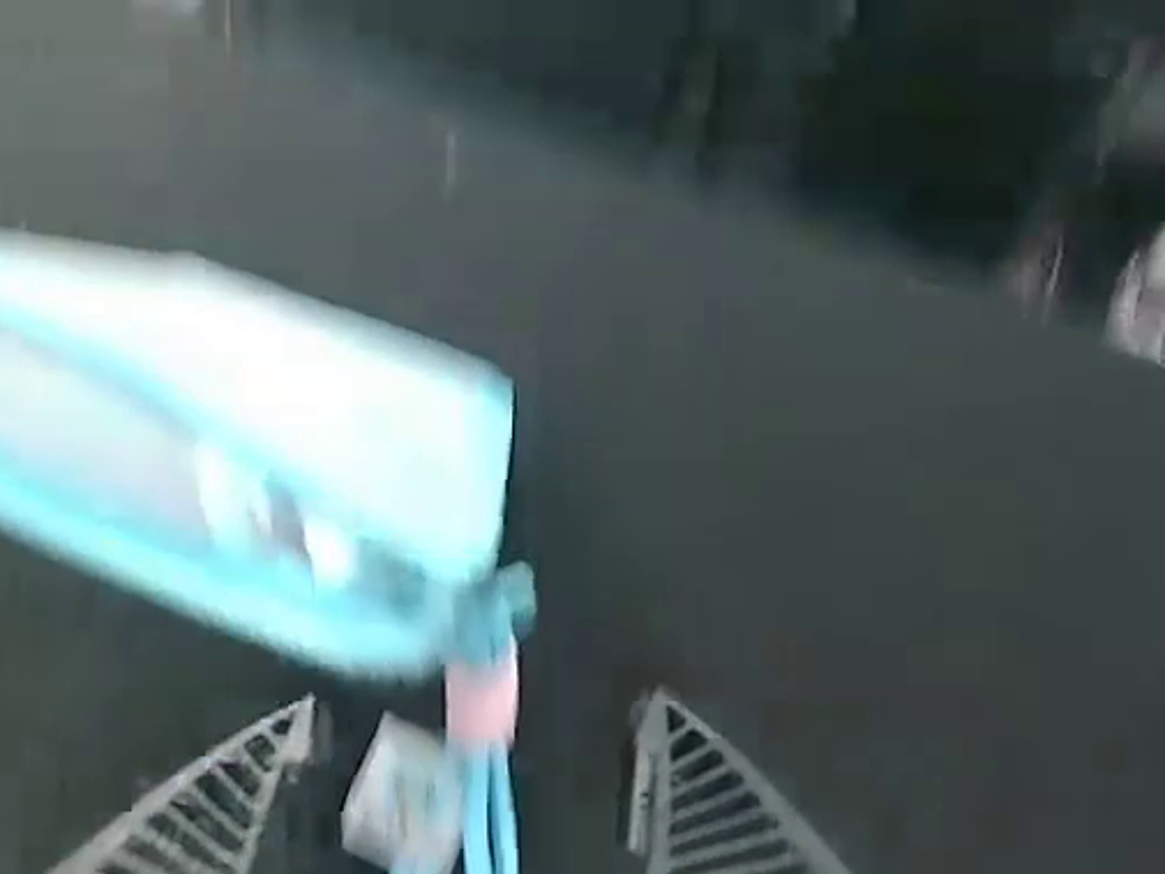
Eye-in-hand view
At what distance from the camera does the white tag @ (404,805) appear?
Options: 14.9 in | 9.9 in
9.9 in
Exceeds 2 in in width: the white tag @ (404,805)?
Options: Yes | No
No
